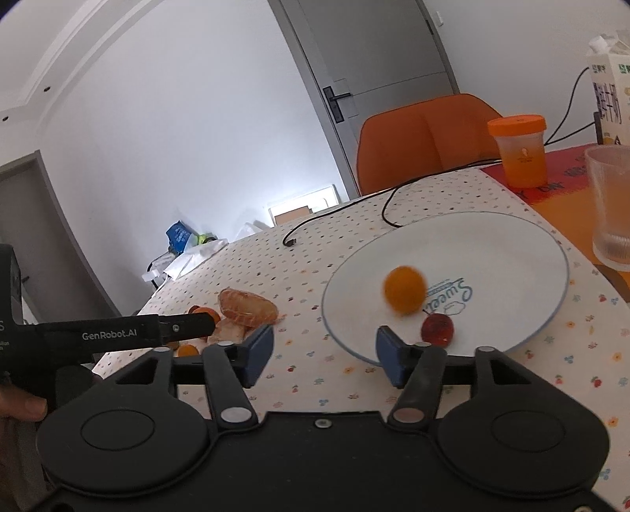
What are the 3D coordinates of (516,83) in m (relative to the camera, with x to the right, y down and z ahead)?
(0.766, -0.706, 0.824)

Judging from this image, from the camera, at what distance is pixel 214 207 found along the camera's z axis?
1960 mm

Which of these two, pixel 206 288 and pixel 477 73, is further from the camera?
pixel 477 73

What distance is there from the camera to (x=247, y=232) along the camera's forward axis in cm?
179.5

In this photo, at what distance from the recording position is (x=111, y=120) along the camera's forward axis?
5.411ft

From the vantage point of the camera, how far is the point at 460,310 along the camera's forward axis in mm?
216

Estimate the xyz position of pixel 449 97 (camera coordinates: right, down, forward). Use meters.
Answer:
(0.366, -0.475, 0.704)

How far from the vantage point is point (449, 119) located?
706 millimetres

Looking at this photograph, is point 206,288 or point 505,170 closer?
point 505,170

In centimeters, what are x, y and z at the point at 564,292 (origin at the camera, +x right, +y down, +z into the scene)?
(15.1, 2.0, 13.8)

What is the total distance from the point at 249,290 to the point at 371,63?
162.2 cm

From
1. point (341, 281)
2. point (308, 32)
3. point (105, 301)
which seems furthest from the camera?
point (105, 301)

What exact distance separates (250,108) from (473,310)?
5.975ft

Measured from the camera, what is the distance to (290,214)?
1895mm

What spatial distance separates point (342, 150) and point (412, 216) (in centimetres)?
140.6

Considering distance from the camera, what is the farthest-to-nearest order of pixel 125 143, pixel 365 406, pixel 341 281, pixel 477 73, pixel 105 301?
pixel 105 301 > pixel 125 143 > pixel 477 73 > pixel 341 281 > pixel 365 406

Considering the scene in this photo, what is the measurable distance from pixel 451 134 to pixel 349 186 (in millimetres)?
1115

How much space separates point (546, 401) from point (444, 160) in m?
0.81

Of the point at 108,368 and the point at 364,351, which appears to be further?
the point at 108,368

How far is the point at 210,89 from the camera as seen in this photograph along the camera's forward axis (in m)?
1.57

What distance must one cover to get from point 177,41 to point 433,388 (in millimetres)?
2260

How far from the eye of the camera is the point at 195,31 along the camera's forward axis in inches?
53.76

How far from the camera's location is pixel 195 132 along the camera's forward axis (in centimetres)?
170.9
